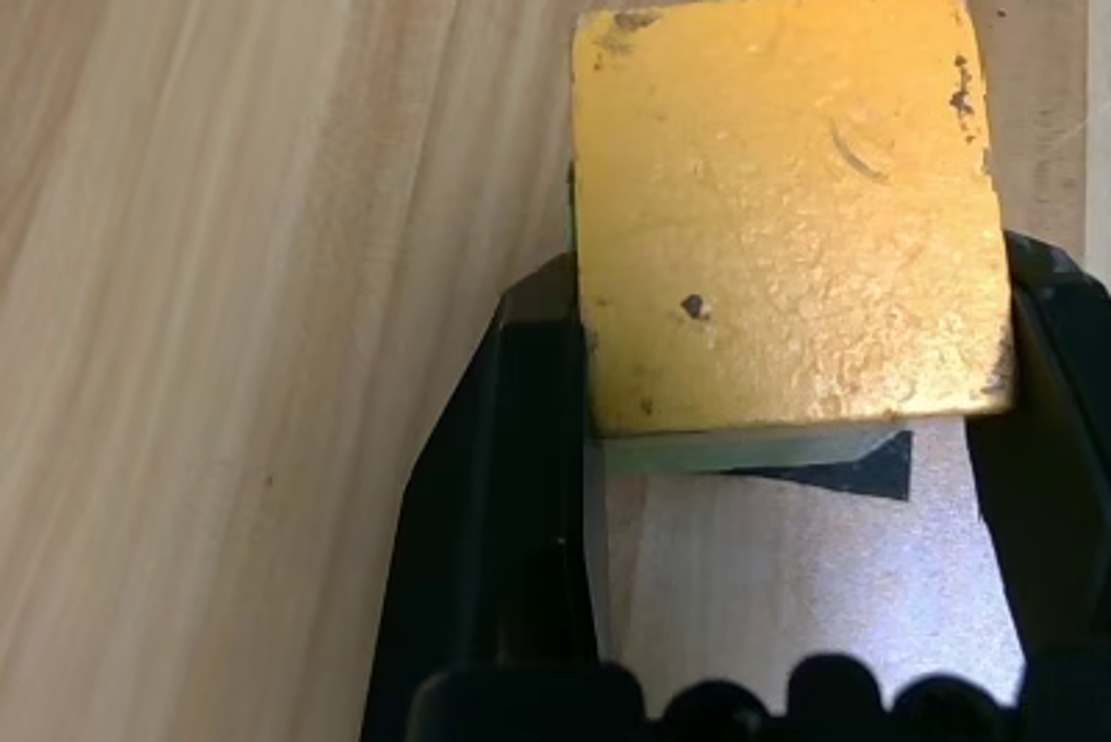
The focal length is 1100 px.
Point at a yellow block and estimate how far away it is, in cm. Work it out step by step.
Pixel: (784, 201)
Edge pixels: (580, 234), (991, 193)
Span in the image = sqrt((991 - 580)^2 + (234 - 193)^2) = 413 px
Actual span ≈ 4.1 cm
Distance from the camera = focal length * actual span / span in the image = 1100 * 4.1 / 413 = 10.9 cm
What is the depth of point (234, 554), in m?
0.21
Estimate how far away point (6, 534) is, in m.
0.21
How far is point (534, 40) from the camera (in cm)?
24.3
